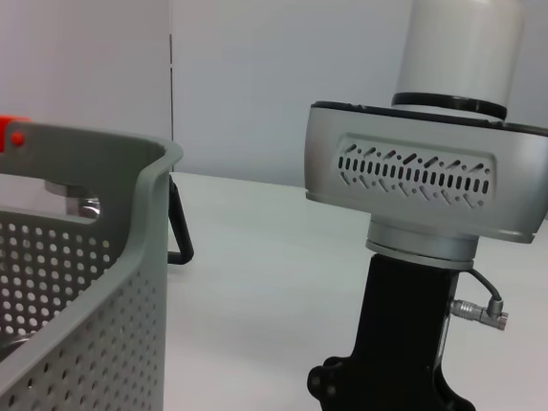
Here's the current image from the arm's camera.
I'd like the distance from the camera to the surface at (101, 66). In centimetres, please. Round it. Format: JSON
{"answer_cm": 73}
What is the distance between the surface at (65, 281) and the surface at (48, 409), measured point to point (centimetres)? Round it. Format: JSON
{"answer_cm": 18}
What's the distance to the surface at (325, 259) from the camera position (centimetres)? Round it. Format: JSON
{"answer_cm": 64}
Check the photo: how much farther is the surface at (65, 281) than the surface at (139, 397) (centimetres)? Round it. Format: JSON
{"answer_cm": 8}
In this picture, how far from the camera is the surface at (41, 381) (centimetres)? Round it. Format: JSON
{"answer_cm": 22}
